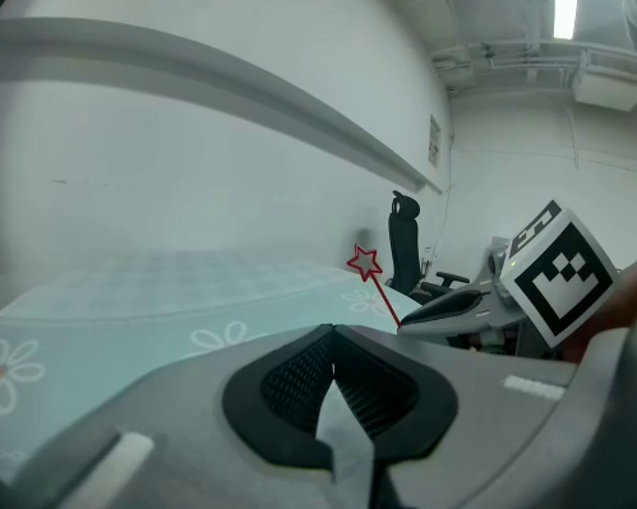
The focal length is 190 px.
So is the spot at pixel x=411, y=176 further from the camera than 74 cm, would you say? (Y/N) Y
Which of the two, the spot at pixel x=358, y=300 or the spot at pixel x=287, y=151, is further from the camera? Reply in plain English. Depth comparison of the spot at pixel x=358, y=300 and the spot at pixel x=287, y=151: the farther is the spot at pixel x=287, y=151.
Is the spot at pixel x=296, y=294 nearer to the camera than the spot at pixel x=414, y=148, or the other way round? Reply in plain English. Of the two, the spot at pixel x=414, y=148 and the spot at pixel x=296, y=294, the one nearest the camera is the spot at pixel x=296, y=294.
Work out how far the spot at pixel x=167, y=295 is from the camera's viewpoint. Roughly is fine. Reply in plain English. The camera sees the spot at pixel x=167, y=295 at a depth of 39 cm.
What distance separates the spot at pixel x=457, y=83 from the camera? Roughly is fine. Reply in plain English. From the lens, the spot at pixel x=457, y=83 is about 165 cm away.
How far apart, point to point, are the spot at pixel x=296, y=294 and the spot at pixel x=414, y=148? Roughly is fine. Reply in plain English. Between the spot at pixel x=296, y=294 and the spot at pixel x=414, y=148, the distance is 165 cm.
In the actual world, the spot at pixel x=411, y=176 is how far from the spot at pixel x=167, y=295? Roughly is fine. Reply in plain English. Measured in 3D, the distance from the spot at pixel x=411, y=176 to the spot at pixel x=167, y=295 is 215 cm.
